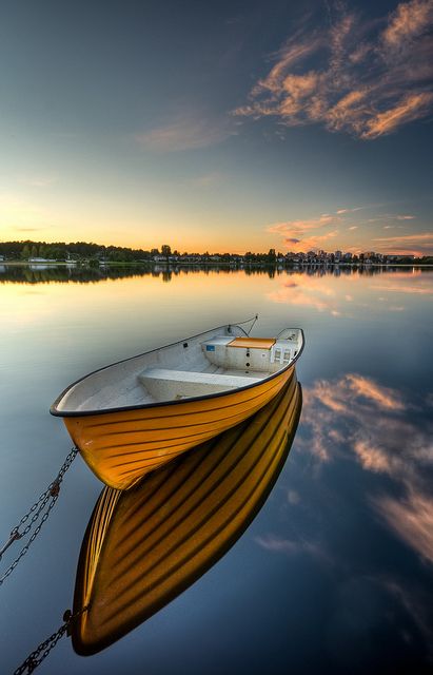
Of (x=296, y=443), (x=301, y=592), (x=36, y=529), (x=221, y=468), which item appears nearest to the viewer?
(x=301, y=592)

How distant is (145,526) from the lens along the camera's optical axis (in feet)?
17.2

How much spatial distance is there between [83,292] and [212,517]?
39552 millimetres

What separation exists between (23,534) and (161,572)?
87.6 inches

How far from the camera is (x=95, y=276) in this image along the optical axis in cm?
7094

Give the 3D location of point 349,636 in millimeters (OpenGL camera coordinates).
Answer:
(1641, -3692, -3932)

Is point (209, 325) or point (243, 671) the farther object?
point (209, 325)

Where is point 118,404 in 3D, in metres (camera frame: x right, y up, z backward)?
(-2.00, -1.36, -6.48)

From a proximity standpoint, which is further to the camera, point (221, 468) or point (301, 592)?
point (221, 468)

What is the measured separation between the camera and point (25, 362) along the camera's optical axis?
14.3 meters

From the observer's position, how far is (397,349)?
16891 millimetres

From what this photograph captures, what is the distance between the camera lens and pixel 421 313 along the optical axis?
2734cm

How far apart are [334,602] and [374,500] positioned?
8.16ft

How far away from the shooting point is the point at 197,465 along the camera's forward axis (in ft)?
22.6

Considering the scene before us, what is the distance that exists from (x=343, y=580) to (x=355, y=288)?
49392 mm

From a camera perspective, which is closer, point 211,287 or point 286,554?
point 286,554

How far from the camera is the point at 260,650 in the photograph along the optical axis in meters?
3.79

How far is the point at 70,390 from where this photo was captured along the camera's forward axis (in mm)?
5410

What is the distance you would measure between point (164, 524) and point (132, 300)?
3143 centimetres

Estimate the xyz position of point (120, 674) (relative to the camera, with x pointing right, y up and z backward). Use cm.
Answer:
(-106, -374, -353)

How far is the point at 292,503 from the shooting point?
6.20 metres

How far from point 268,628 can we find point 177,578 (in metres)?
1.31

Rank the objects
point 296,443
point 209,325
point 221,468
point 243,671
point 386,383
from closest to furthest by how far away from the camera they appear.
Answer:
point 243,671 → point 221,468 → point 296,443 → point 386,383 → point 209,325
